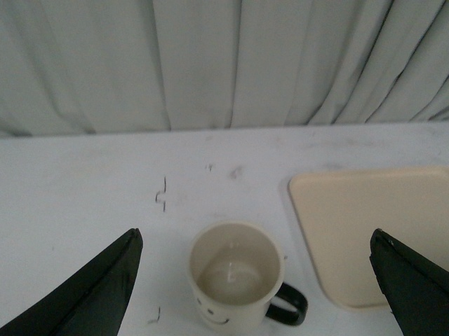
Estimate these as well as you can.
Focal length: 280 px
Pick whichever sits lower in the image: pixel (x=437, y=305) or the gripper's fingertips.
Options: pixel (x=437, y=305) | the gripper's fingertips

pixel (x=437, y=305)

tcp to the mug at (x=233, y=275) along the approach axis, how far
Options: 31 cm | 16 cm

16 cm

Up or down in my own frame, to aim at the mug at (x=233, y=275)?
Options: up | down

down

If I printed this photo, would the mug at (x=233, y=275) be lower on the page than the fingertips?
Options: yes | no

yes

